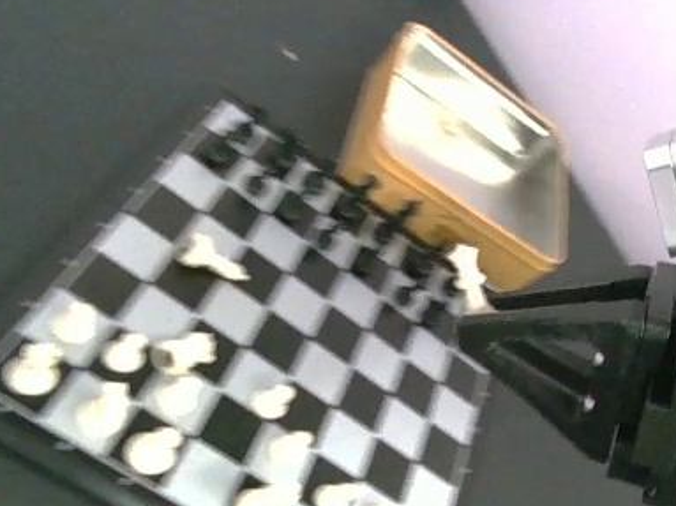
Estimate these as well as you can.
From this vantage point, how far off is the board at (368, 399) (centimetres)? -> 41.9 centimetres
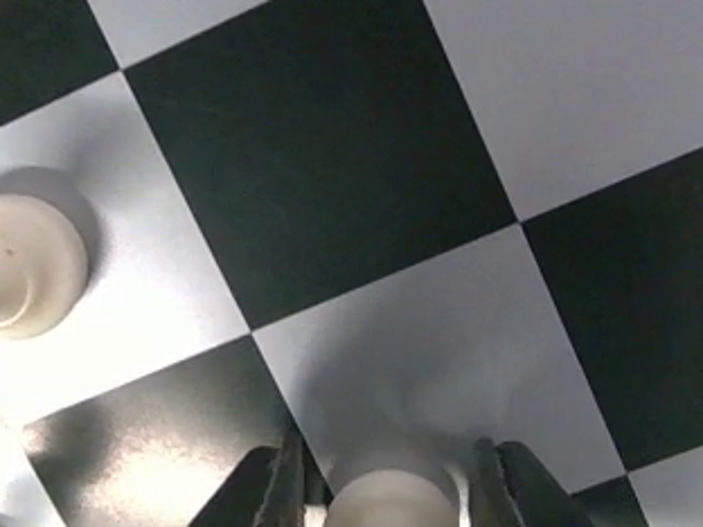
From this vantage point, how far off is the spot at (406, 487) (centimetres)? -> 9.7 centimetres
